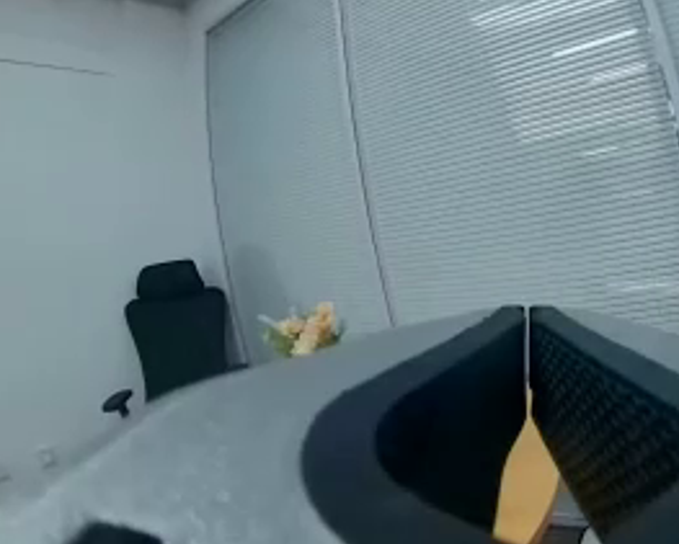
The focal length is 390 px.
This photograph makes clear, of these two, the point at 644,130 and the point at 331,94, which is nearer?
the point at 644,130

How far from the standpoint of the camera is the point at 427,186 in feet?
4.141

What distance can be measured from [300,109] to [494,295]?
107.3cm

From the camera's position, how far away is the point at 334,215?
1.599 metres

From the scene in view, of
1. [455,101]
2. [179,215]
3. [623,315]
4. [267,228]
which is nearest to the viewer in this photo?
[623,315]

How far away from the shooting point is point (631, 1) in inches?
24.85

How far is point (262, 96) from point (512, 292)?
1400 mm

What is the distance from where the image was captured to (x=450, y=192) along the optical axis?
1.204 m

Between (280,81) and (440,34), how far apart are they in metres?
0.841

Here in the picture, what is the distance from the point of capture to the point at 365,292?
62.35 inches

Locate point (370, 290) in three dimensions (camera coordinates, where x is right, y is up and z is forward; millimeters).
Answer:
(112, -68, 1559)

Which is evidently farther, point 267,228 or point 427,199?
point 267,228

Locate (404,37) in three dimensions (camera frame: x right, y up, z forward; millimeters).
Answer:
(168, 783, 1180)

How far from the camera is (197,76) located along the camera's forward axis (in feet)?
7.217

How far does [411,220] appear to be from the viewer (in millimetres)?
1341

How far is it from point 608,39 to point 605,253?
1.996 ft

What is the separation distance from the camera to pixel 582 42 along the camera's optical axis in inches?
30.20

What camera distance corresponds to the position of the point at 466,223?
47.07 inches

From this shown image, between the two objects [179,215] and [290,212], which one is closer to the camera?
[290,212]

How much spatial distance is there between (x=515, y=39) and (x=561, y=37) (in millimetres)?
148

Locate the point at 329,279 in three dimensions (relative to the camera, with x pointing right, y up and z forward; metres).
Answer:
(-0.041, -0.031, 1.715)

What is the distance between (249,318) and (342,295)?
0.753m

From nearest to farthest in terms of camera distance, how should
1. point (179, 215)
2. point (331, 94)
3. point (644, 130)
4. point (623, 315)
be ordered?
point (644, 130), point (623, 315), point (331, 94), point (179, 215)
